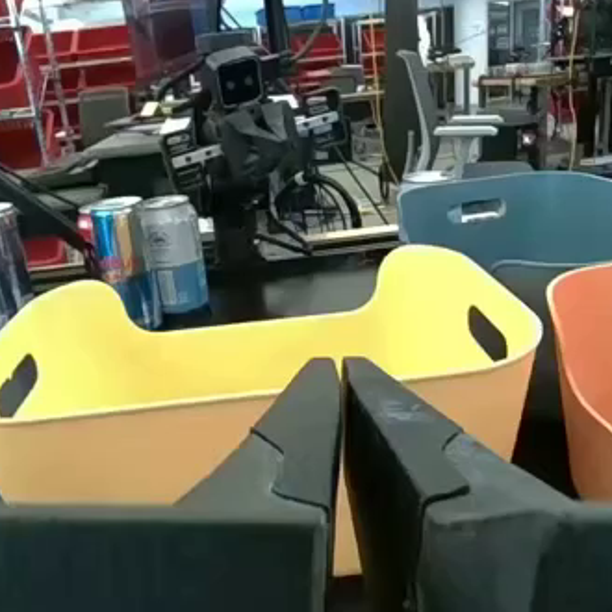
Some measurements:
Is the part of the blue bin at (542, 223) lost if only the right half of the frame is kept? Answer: No.
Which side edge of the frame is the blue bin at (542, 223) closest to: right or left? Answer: Right.
